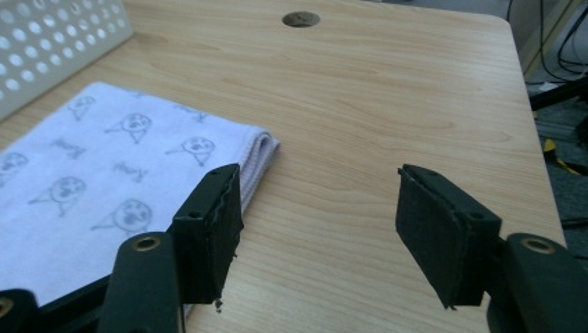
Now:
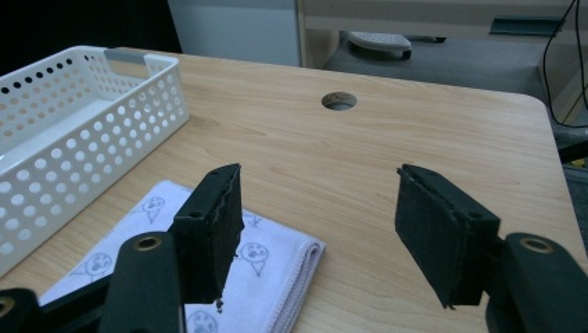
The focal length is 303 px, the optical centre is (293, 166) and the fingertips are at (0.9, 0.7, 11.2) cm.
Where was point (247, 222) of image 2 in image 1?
[191, 119]
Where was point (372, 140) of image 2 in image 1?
[334, 54]
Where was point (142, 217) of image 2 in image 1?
[67, 116]
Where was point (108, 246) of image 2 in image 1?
[25, 145]
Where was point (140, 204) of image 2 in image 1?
[67, 104]
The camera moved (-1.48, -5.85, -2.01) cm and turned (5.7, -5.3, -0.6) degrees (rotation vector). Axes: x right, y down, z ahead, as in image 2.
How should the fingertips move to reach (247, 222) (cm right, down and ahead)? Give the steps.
In image 1: (191, 119)
Lens distortion: small
Corrected for the turn = (191, 119) rotated by (-5.7, 5.3, 0.6) degrees = (223, 149)
Shift in y = 149 - 222 = -73 px
Pixels from centre = 149 - 166 = -17 px
Depth = (focal length · move down - pixels from centre · move ahead) / shift = (303 · (-5.85) - (-17) · (-2.01)) / (-73) = (-1772.55 - 34.17) / (-73) = -1806.72 / (-73) = 24.7 cm
Right of the camera = (x - centre x) · depth / focal length = (247 - 293) · 24.7 / 303 = -3.7 cm
Down from the camera = (y - centre y) · depth / focal length = (222 - 166) · 24.7 / 303 = 4.6 cm
From the fingertips = (right, down, depth) - fingertips = (-3.7, 4.6, 24.7) - (0.9, 0.7, 11.2) = (-4.6, 3.9, 13.5) cm
Between the fingers? no
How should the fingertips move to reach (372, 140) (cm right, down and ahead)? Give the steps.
In image 1: (334, 54)
Lens distortion: small
Corrected for the turn = (334, 54) rotated by (-5.7, 5.3, 0.6) degrees = (362, 86)
Shift in y = 86 - 140 = -54 px
Pixels from centre = 86 - 166 = -80 px
Depth = (focal length · move down - pixels from centre · move ahead) / shift = (303 · (-5.85) - (-80) · (-2.01)) / (-54) = (-1772.55 - 160.8) / (-54) = -1933.35 / (-54) = 35.8 cm
Right of the camera = (x - centre x) · depth / focal length = (372 - 293) · 35.8 / 303 = 9.3 cm
Down from the camera = (y - centre y) · depth / focal length = (140 - 166) · 35.8 / 303 = -3.1 cm
From the fingertips = (right, down, depth) - fingertips = (9.3, -3.1, 35.8) - (0.9, 0.7, 11.2) = (8.4, -3.8, 24.6) cm
Between the fingers? no
